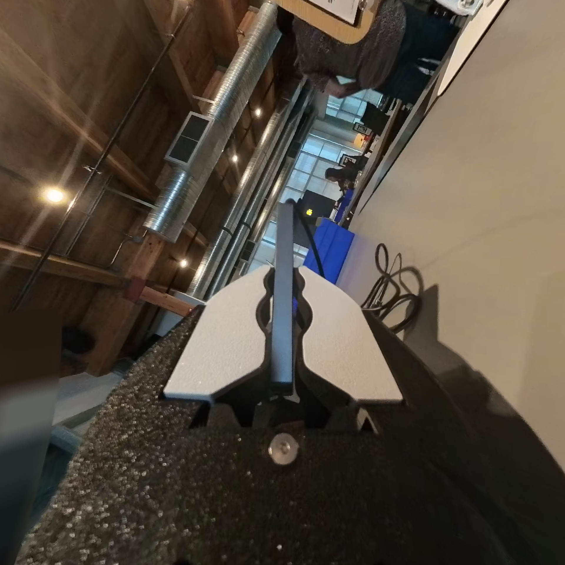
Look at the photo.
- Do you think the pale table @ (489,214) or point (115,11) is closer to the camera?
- the pale table @ (489,214)
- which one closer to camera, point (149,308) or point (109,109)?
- point (109,109)
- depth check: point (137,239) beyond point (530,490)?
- yes
